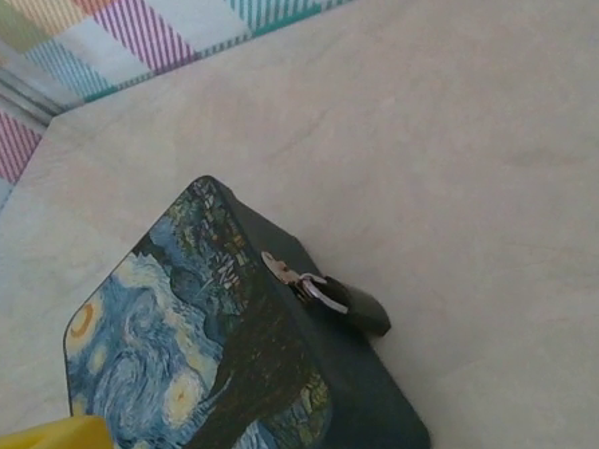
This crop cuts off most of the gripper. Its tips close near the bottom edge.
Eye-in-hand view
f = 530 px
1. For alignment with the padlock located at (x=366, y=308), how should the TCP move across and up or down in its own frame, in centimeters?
0.3 cm to the right, then 7.4 cm down
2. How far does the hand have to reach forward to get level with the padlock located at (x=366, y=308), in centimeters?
15.4 cm
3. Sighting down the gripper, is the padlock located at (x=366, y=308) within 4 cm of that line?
Nope
